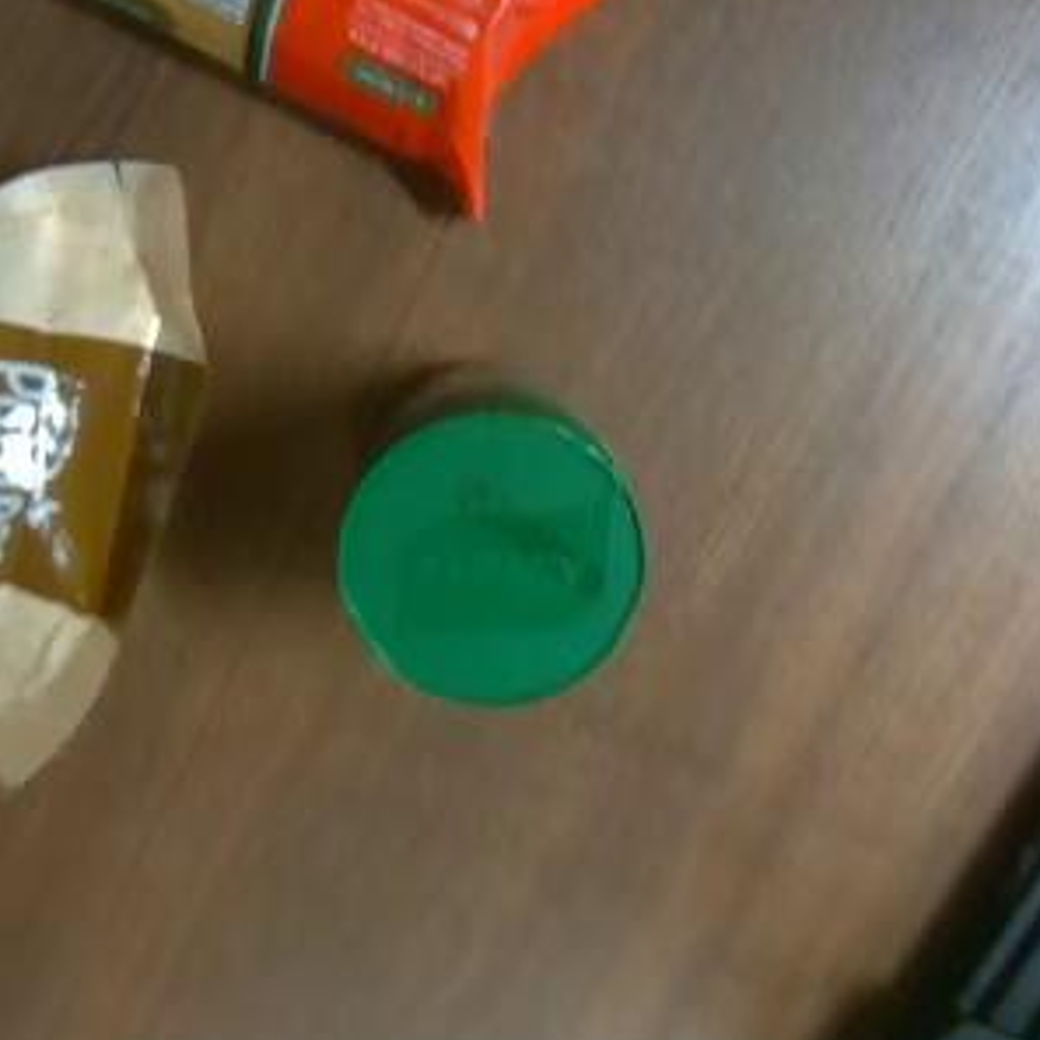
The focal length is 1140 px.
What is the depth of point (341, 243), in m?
0.302
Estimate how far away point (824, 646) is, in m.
0.342
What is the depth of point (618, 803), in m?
0.351
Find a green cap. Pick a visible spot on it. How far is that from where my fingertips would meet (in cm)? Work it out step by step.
Where the fingertips would meet: at (544, 956), depth ≈ 9.5 cm
Green cap: at (491, 541), depth ≈ 23.9 cm
Ahead = object depth - fingertip depth = 23.9 - 9.5 = 14.4 cm
Right of the fingertips ≈ -1.1 cm
Down from the fingertips ≈ -3.4 cm
Straight-line distance = √(ahead² + right² + down²) = √(14.4² + (-1.1)² + (-3.4)²) = 14.8 cm
